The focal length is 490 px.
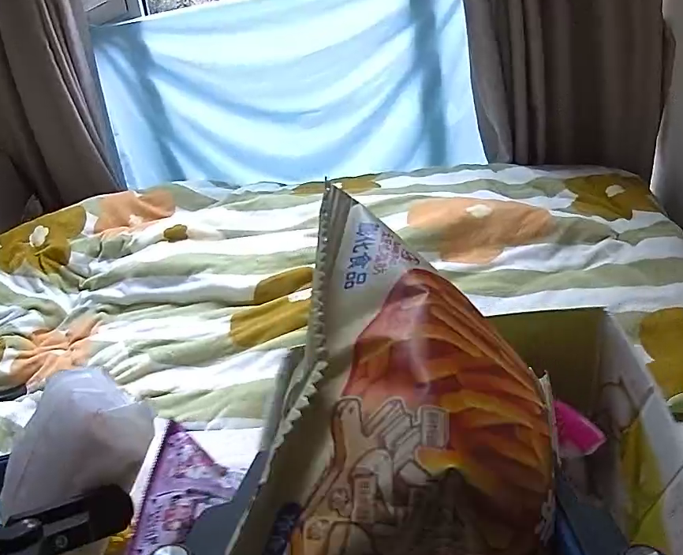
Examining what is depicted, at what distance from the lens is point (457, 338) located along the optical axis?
96 millimetres

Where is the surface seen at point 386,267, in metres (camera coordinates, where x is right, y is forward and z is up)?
(0.011, 0.115, 0.002)

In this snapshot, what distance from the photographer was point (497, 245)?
939mm

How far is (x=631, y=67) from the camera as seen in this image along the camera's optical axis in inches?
43.45

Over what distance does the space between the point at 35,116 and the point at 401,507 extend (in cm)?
175.1

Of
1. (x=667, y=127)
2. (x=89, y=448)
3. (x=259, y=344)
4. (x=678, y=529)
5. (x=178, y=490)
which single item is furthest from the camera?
(x=667, y=127)

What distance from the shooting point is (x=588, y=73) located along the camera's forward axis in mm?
1179

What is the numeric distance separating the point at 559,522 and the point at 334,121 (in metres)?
1.556

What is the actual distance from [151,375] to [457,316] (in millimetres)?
872

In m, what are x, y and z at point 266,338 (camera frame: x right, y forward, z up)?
(-0.134, 0.851, -0.106)

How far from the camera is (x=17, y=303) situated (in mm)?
1071

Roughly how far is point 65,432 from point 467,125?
1527mm

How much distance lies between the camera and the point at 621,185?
1067mm

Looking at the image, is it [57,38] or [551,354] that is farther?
[57,38]

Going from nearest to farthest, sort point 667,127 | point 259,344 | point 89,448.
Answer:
point 89,448 < point 259,344 < point 667,127

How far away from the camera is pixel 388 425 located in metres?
0.082

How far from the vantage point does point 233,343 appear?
873 millimetres

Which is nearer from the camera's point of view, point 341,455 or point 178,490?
point 341,455

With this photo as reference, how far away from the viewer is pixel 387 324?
101mm

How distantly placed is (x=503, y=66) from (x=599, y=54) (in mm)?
296

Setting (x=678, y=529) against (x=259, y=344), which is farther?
(x=259, y=344)

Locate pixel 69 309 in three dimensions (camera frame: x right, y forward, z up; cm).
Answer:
(-72.3, 113.5, -6.0)

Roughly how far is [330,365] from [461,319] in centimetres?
3.0
